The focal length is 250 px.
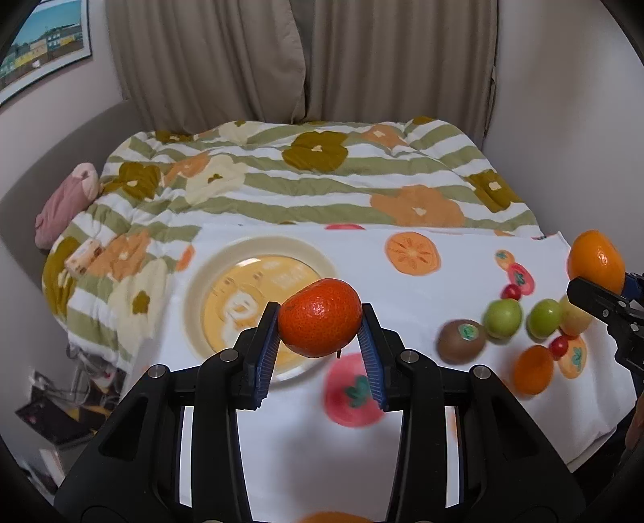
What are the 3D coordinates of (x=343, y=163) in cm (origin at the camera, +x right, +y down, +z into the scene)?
(8.1, -28.3, 81.8)

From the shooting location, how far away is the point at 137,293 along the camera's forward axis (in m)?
0.522

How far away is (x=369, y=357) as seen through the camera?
0.297ft

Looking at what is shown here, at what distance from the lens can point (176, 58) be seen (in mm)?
886

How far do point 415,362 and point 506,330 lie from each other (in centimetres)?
23.9

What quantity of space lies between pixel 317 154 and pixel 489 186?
0.654 metres

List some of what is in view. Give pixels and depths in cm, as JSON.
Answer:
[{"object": "mandarin", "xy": [320, 318], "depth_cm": 9.4}, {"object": "bowl", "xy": [193, 282], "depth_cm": 28.4}]

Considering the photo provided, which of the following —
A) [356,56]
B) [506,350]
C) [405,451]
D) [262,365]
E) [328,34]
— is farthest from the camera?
[356,56]

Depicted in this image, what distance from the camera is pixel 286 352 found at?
247mm

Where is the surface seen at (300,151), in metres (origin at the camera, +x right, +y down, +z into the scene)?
(-0.078, -0.364, 0.906)

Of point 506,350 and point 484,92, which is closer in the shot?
point 506,350

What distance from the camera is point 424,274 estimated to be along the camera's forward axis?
0.318m

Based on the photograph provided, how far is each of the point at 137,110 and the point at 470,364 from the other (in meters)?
1.827

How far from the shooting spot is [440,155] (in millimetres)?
908

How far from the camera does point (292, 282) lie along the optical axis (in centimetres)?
31.1

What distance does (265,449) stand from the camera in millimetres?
178

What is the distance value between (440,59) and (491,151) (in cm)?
57.4

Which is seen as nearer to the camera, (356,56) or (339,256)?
(339,256)
